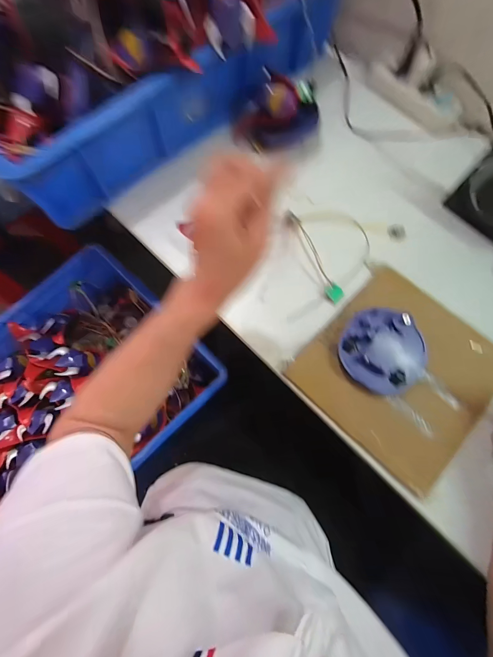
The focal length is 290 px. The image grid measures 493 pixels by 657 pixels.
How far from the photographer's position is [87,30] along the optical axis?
362mm

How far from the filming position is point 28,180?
14.00 inches

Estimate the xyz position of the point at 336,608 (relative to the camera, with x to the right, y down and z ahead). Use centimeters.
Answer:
(7.5, 23.1, 24.1)

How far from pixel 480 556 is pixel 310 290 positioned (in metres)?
0.373

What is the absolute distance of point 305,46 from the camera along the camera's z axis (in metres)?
0.485

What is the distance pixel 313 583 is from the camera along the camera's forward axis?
25.2cm

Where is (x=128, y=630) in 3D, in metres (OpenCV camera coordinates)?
(-0.057, 0.147, 0.142)

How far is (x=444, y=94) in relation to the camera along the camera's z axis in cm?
49.9

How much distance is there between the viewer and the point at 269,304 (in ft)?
1.384

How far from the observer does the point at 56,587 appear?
13.9 cm

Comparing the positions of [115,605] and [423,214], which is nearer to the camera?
[115,605]

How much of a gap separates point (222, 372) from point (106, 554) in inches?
14.81

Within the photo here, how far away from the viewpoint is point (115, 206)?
1.516 feet

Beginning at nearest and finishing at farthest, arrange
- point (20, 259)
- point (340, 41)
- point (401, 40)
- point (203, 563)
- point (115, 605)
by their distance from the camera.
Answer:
point (115, 605), point (203, 563), point (401, 40), point (340, 41), point (20, 259)

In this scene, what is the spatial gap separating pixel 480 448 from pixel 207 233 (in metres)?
0.410

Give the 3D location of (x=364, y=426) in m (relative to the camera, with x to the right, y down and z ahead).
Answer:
(0.149, 0.123, 0.368)

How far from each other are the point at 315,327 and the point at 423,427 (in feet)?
0.595

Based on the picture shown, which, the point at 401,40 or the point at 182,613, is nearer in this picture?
the point at 182,613

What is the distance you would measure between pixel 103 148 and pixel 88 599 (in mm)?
476

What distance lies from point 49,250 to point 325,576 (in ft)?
3.263

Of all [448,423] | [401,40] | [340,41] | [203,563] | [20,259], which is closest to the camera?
[203,563]

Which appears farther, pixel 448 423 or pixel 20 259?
pixel 20 259

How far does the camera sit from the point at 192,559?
0.645ft
